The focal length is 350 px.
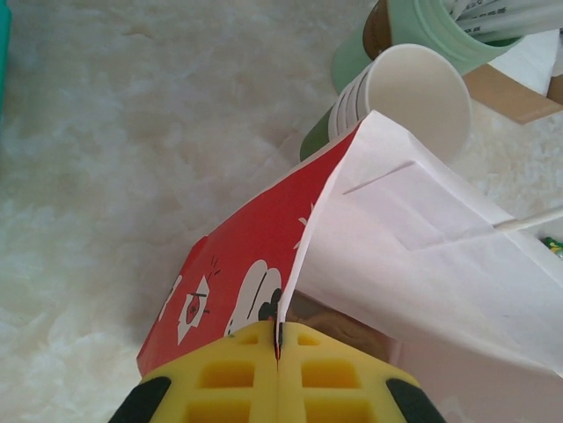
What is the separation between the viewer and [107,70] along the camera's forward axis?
32.1cm

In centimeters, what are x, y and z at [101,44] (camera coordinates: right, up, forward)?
(-16.3, 15.9, 32.1)

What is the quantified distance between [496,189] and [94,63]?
1.616 ft

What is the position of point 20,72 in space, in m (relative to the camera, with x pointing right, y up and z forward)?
(-0.223, 0.124, 0.299)

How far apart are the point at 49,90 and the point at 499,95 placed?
0.502m

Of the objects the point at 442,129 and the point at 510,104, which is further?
the point at 510,104

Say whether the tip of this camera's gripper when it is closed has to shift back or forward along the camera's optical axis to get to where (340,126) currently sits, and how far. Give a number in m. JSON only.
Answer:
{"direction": "forward", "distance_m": 0.162}

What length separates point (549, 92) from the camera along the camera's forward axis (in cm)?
45.8

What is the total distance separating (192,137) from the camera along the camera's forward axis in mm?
339

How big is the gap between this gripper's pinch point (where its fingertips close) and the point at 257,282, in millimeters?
22

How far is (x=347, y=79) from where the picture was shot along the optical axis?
369mm

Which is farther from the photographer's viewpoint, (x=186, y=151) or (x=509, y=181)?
(x=509, y=181)

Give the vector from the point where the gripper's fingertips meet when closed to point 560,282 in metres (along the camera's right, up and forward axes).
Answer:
(0.103, 0.010, 0.031)

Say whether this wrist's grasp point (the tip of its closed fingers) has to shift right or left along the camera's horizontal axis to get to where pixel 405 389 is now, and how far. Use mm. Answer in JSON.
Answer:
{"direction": "right", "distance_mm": 22}

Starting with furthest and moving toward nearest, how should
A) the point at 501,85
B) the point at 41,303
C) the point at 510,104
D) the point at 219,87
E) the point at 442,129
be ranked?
the point at 510,104, the point at 501,85, the point at 219,87, the point at 41,303, the point at 442,129

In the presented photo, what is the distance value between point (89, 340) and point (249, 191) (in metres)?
0.197

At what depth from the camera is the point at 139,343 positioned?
308 mm

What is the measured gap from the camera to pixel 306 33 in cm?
38.9

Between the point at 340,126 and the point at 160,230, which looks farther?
the point at 160,230

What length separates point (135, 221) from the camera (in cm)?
31.6

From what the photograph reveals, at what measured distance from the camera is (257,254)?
4.77 inches

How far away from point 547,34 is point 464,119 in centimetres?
36.8

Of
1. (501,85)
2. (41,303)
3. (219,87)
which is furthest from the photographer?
(501,85)

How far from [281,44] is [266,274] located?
0.341 meters

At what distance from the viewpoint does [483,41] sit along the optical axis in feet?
0.965

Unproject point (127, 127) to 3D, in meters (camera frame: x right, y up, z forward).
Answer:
(-0.139, 0.081, 0.321)

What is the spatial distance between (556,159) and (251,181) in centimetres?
45.7
